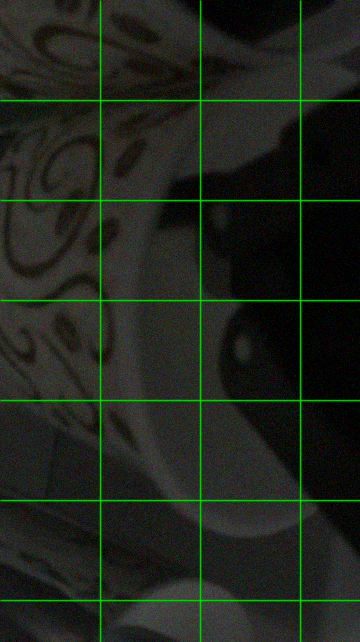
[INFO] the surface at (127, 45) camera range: 5.7 inches
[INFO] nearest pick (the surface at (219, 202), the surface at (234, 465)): the surface at (219, 202)
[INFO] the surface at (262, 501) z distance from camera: 6.6 inches
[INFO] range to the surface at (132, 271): 5.3 inches
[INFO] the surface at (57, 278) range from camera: 5.9 inches
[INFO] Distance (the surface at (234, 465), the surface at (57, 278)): 2.0 inches
